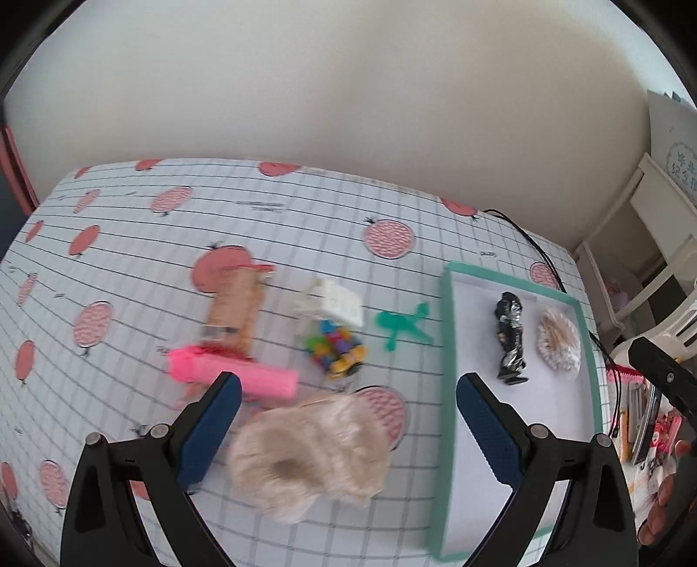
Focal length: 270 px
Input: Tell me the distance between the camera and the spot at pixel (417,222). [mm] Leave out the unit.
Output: 342
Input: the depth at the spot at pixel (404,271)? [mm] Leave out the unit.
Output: 294
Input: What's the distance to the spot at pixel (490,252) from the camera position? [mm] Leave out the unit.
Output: 335
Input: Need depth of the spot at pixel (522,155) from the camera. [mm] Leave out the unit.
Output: 343
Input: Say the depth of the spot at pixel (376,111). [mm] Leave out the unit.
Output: 351
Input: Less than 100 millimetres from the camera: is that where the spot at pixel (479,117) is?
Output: no
